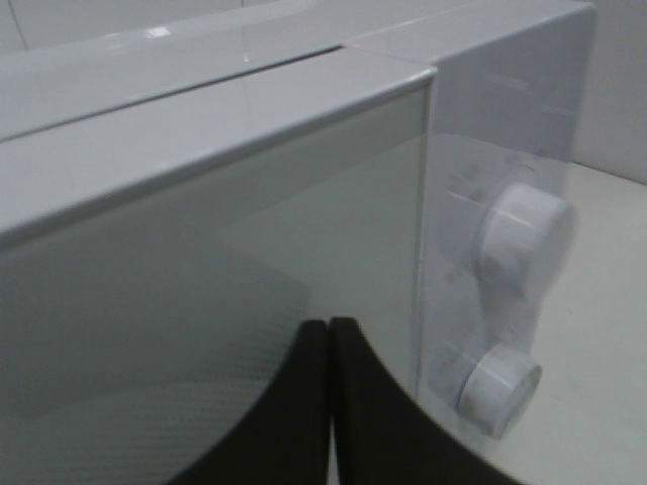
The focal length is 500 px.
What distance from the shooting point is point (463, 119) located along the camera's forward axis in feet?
0.46

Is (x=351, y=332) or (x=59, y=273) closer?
(x=59, y=273)

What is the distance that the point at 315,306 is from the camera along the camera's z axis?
0.12 metres

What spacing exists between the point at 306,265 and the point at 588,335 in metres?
0.36

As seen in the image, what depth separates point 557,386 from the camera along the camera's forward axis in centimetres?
35.7

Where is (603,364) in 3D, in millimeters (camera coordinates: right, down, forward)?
(207, 106, 371)

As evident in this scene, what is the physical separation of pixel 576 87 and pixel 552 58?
0.03m

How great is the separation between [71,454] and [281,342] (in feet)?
0.15

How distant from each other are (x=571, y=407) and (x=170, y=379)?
32.7 centimetres

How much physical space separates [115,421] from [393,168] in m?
0.08

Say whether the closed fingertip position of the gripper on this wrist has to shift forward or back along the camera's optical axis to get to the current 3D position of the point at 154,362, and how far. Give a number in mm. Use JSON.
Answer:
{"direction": "back", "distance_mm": 24}

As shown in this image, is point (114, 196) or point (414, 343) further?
point (414, 343)

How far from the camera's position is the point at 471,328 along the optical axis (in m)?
0.19

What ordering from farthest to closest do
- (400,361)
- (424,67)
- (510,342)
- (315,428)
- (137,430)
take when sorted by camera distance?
1. (510,342)
2. (400,361)
3. (424,67)
4. (137,430)
5. (315,428)

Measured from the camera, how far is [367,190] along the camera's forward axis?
0.396ft

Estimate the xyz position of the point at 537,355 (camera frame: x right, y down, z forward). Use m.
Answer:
(0.164, 0.102, 0.382)

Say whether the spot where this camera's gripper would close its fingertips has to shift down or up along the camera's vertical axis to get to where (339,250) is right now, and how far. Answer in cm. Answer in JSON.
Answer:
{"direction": "up", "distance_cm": 2.4}

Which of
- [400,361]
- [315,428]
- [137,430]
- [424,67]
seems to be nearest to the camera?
[315,428]

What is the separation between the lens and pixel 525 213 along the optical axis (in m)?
0.17

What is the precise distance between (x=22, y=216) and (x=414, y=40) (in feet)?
0.36

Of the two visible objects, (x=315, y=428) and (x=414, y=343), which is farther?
(x=414, y=343)

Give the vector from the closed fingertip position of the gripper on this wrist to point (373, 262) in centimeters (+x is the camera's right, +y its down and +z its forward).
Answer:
(1.4, -2.1, 1.3)

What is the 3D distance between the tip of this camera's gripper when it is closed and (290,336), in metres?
0.008

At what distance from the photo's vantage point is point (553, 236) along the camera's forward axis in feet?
0.56

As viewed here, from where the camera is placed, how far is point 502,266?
169 millimetres

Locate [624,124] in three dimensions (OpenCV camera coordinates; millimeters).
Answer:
(358, -113, 597)

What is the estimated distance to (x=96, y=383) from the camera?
90 millimetres
